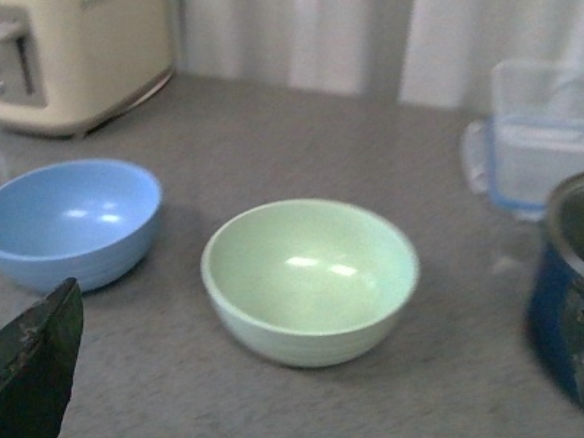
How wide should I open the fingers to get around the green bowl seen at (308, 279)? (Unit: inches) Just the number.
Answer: 5.0
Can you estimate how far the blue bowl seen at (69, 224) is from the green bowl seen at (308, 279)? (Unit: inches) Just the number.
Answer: 8.1
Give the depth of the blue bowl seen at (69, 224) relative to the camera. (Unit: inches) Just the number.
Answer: 19.1
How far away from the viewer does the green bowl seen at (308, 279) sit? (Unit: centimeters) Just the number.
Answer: 42.4
